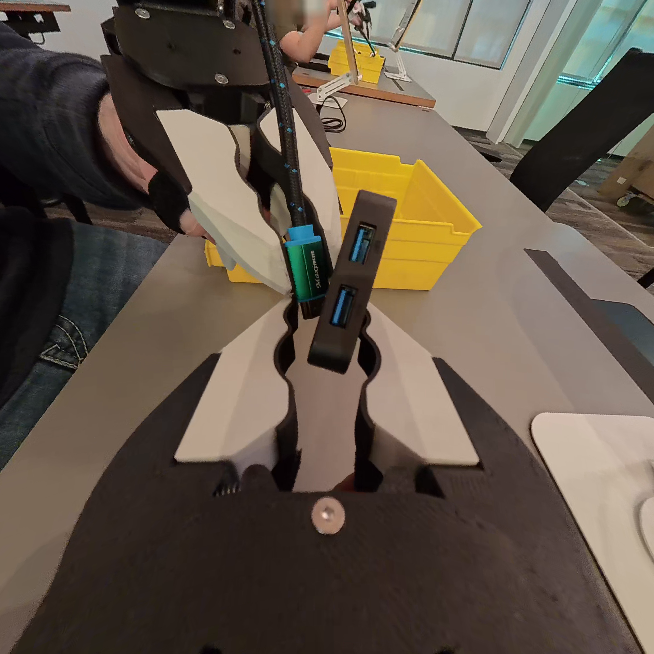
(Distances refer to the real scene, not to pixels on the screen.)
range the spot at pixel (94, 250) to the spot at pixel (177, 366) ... 202 millimetres
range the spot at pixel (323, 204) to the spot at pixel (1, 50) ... 274 millimetres
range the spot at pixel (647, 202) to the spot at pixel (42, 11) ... 5427 millimetres
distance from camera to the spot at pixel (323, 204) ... 132 millimetres
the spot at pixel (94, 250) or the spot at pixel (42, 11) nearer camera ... The spot at pixel (94, 250)
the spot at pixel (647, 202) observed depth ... 2953 millimetres
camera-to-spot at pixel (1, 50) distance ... 195 millimetres
